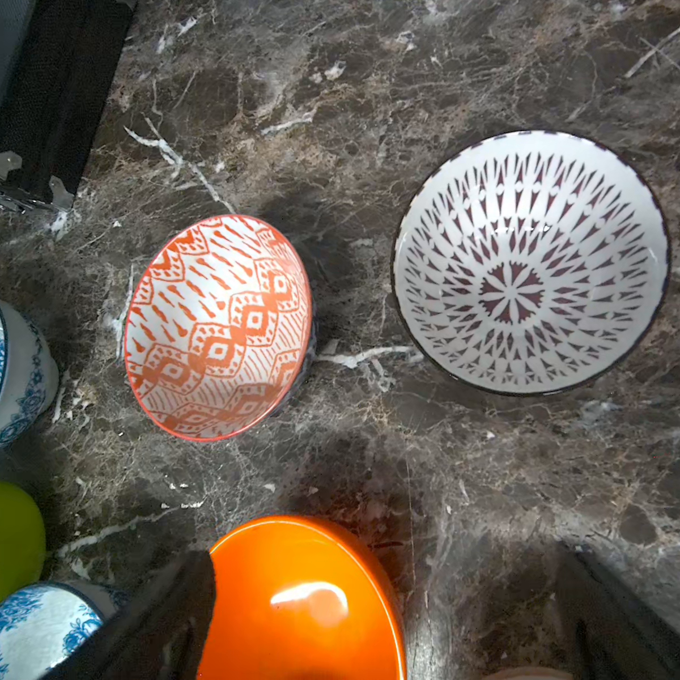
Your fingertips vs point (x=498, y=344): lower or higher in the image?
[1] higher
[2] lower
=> [2] lower
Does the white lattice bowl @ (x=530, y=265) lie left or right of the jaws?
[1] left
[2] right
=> [2] right
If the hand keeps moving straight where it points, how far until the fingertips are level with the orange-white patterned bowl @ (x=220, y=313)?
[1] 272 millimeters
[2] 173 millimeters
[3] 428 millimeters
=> [2] 173 millimeters
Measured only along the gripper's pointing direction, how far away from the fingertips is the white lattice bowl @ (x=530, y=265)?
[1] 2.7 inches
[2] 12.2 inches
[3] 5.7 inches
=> [3] 5.7 inches
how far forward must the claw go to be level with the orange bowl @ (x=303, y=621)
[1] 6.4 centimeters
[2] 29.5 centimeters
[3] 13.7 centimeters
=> [1] 6.4 centimeters
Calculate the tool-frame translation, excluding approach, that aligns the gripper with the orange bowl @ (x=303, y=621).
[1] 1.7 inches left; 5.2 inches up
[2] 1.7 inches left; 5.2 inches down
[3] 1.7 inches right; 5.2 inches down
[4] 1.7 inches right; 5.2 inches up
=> [2] 1.7 inches left; 5.2 inches down
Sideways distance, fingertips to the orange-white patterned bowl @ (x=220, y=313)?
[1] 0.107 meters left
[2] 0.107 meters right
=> [1] 0.107 meters left
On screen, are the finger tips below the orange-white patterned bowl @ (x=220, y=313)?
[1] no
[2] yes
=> [2] yes
